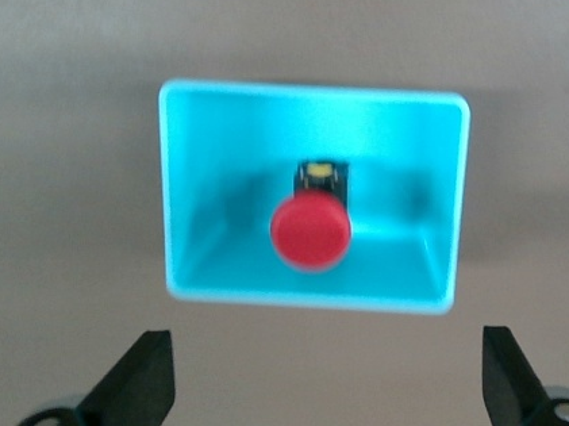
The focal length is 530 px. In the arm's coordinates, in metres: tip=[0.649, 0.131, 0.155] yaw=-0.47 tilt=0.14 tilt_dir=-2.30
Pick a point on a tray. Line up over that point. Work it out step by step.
Tray: at (457, 204)
Spot straight below the gripper: (348, 234)
Offset right in the picture: about 0.052 m
Offset up in the picture: about 0.011 m
Picture right, in the arm's axes = (cos(yaw), sin(yaw)) = (cos(-0.47), sin(-0.47)) = (0.892, -0.453)
Picture up, in the arm's axes = (-sin(yaw), cos(yaw)) = (0.453, 0.892)
Move = offset right * picture right + offset up * picture up = 0.052 * (0.892, -0.453) + 0.011 * (0.453, 0.892) = (0.051, -0.014) m
Target = tip + move = (0.649, 0.131) + (0.051, -0.014) = (0.700, 0.117) m
Length of the move = sqrt(0.051^2 + (-0.014)^2) = 0.053 m
Lined up to begin with (within 0.02 m)? 0.053 >= 0.02, so no
